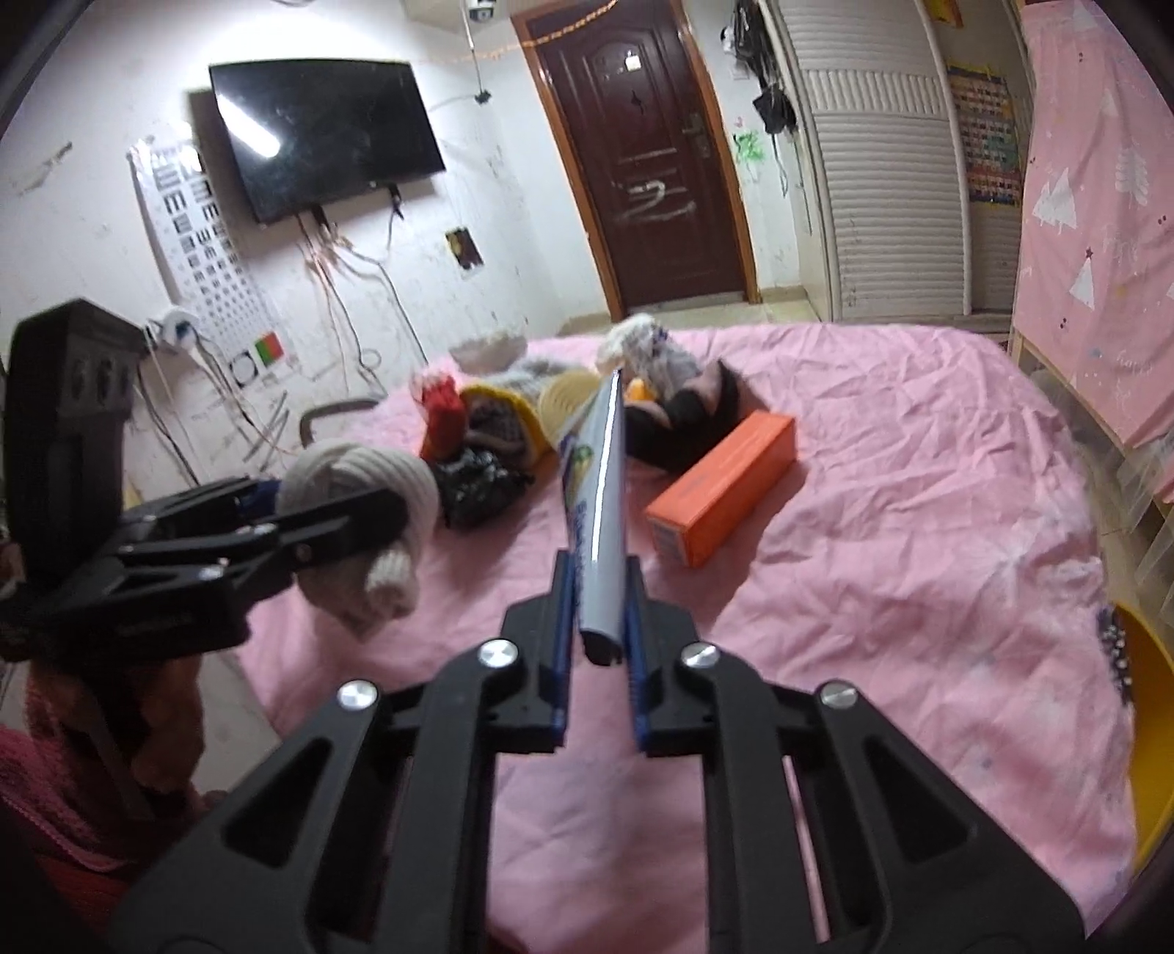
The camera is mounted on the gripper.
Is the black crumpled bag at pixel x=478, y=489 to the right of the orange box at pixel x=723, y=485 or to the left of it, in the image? left
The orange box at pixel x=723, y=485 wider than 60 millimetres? no
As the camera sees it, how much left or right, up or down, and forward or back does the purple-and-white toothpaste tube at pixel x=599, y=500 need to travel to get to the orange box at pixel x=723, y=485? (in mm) 51 right / 1 up / 60 forward
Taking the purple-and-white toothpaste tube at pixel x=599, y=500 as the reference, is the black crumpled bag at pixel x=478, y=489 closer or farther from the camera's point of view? farther
